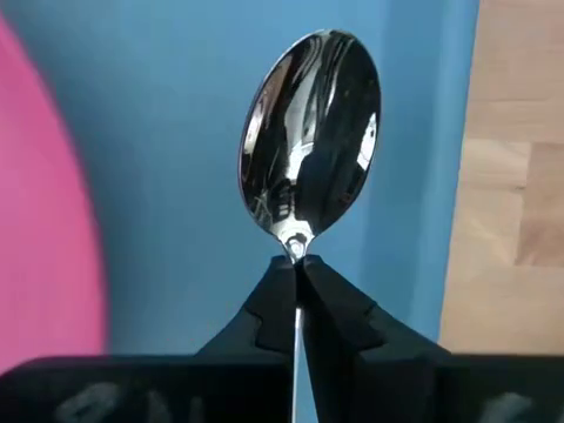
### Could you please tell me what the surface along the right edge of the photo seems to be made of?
It seems to be made of wood.

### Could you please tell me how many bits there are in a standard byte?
Eight bits

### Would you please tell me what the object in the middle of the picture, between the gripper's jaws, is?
A spoon

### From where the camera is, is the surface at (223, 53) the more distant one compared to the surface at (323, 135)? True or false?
true

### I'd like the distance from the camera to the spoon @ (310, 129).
98 mm

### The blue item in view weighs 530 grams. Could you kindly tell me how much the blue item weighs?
The blue item weighs 530 grams.

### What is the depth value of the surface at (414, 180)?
141 mm

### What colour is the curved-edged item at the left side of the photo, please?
Bright pink

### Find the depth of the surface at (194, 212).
136 mm

